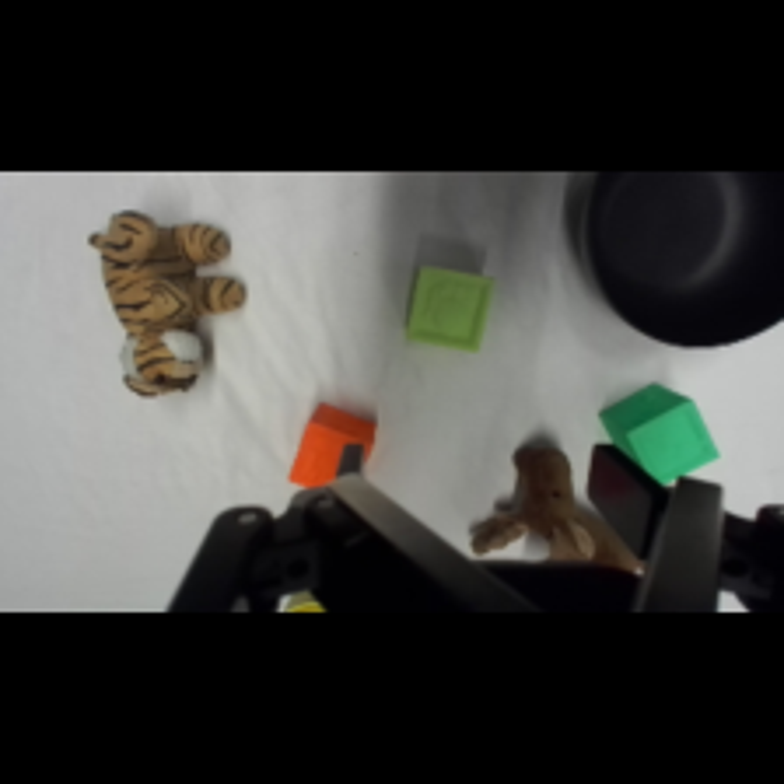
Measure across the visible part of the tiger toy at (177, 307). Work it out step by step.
Real size ≈ 11.8 cm
Edges: (155, 221), (195, 377)
Apparent size = √((195 - 155)² + (377 - 221)²) = 161 px
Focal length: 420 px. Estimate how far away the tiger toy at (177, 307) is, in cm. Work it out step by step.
Distance from the camera = focal length · real size / apparent size = 420 · 11.8 / 161 = 30.8 cm
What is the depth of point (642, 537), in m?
0.118
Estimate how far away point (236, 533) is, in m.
0.095
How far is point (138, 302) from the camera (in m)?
0.299
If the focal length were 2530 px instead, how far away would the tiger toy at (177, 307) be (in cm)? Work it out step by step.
Distance from the camera = focal length · real size / apparent size = 2530 · 11.8 / 161 = 185.4 cm
